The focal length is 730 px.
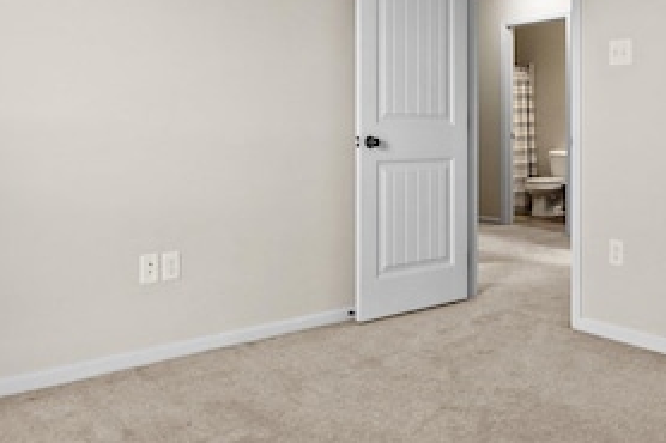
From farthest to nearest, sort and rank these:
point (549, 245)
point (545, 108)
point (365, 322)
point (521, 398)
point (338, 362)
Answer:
1. point (545, 108)
2. point (549, 245)
3. point (365, 322)
4. point (338, 362)
5. point (521, 398)

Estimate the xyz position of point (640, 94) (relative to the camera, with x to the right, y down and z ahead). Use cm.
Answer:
(144, -59, 320)

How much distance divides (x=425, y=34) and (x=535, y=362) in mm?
1860

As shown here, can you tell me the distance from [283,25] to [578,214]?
5.77 feet

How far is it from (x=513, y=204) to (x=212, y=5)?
5.31m

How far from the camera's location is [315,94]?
3740mm

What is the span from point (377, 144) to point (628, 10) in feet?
4.64

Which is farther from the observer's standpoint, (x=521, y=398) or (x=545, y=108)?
(x=545, y=108)

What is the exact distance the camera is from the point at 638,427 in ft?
8.05

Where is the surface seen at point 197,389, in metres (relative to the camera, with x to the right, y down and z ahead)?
(-0.52, 0.65, 3.02)

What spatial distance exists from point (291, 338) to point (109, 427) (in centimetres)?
114

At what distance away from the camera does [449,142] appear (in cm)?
408

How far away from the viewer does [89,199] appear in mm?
3165

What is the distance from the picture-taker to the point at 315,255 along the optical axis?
383 cm

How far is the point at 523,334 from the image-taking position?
11.8 feet

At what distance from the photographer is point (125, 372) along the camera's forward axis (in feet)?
10.7

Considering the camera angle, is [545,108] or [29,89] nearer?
[29,89]

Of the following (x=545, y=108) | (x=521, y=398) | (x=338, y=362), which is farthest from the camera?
(x=545, y=108)

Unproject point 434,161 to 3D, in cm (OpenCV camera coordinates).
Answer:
(58, -34, 404)

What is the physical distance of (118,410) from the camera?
283cm

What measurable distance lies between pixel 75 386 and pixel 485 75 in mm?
5561

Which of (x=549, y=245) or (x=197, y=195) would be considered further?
(x=549, y=245)

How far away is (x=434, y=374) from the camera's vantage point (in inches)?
120
